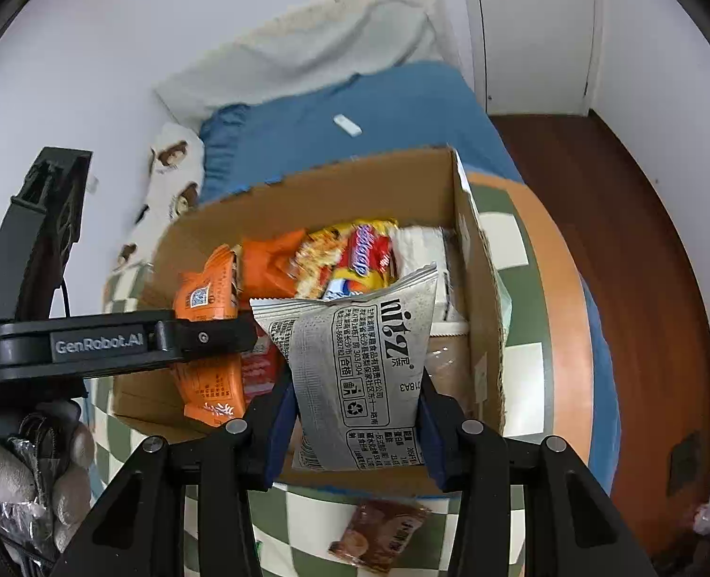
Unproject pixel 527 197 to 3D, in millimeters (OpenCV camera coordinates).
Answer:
(218, -115, 311)

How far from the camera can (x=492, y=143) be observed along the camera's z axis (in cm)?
72.7

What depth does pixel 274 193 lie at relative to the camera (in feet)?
0.909

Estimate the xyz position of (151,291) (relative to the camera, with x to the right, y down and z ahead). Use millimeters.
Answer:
(-236, 3, 281)

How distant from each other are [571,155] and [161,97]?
7.325ft

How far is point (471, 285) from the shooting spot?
21.5cm

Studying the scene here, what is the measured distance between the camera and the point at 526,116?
1286 millimetres

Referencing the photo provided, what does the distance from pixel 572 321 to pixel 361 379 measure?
0.718 ft

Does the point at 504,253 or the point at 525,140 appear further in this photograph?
the point at 525,140

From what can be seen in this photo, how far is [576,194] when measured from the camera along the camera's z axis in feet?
3.354

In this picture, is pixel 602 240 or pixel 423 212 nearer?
pixel 423 212

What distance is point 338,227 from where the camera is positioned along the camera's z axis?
311mm

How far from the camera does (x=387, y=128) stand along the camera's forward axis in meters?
0.910

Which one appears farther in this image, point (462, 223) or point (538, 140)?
point (538, 140)

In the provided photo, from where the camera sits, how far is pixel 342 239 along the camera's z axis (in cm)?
30.0

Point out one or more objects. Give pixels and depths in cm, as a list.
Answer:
- blue blanket (337, 107): 105.9 cm
- grey packet (360, 377): 9.0 cm
- brown packet (379, 537): 19.6 cm
- checked cloth (308, 509): 23.1 cm

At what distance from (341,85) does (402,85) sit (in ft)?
1.011

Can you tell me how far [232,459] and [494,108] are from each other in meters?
1.832
